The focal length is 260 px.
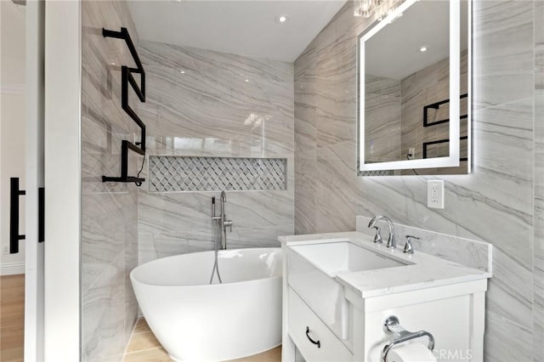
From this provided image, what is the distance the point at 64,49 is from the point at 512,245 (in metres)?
1.82

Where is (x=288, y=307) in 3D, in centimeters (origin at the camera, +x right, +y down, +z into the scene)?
(9, 70, 144)

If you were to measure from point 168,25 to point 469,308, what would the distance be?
2.65 m

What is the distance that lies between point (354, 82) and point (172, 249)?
210cm

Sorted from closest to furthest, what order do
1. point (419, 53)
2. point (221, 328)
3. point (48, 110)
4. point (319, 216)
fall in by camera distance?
point (48, 110)
point (419, 53)
point (221, 328)
point (319, 216)

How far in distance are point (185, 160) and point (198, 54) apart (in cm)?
104

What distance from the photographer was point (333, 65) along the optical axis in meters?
2.05

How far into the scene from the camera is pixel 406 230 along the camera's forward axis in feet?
4.32

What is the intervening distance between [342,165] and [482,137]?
974 mm

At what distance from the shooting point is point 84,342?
1.15 m

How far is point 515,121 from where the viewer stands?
887mm

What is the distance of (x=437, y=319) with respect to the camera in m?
0.86

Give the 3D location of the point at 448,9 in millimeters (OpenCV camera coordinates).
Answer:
(765, -743, 1129)

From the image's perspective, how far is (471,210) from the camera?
40.4 inches

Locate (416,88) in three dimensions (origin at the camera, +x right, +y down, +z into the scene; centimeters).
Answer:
(74, -47, 133)

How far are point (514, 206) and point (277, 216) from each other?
2.04 metres

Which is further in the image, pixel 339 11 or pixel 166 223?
pixel 166 223

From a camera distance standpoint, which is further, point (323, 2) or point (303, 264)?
point (323, 2)

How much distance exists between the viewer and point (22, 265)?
3.39 ft

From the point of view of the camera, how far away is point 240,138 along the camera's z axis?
266cm

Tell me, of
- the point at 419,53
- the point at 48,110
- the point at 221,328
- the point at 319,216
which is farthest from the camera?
the point at 319,216

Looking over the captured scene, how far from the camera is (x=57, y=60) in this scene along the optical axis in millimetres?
1041

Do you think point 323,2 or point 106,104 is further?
point 323,2
